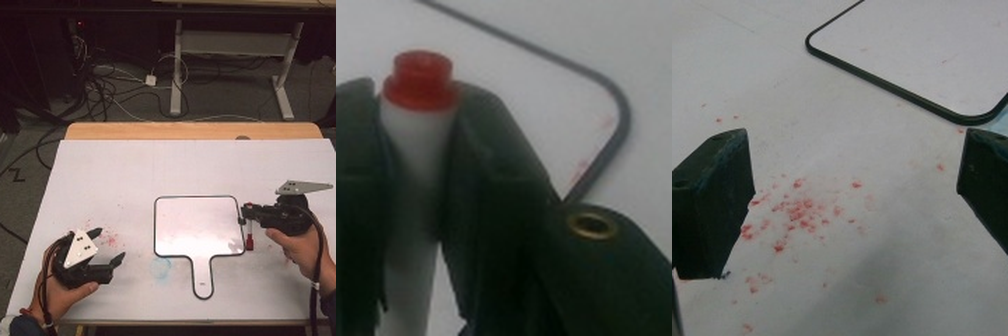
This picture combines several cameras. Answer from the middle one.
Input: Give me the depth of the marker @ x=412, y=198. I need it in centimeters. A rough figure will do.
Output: 9
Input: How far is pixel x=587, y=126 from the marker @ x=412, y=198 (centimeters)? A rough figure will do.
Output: 12
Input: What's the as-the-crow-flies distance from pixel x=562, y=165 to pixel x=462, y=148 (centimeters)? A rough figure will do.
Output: 11
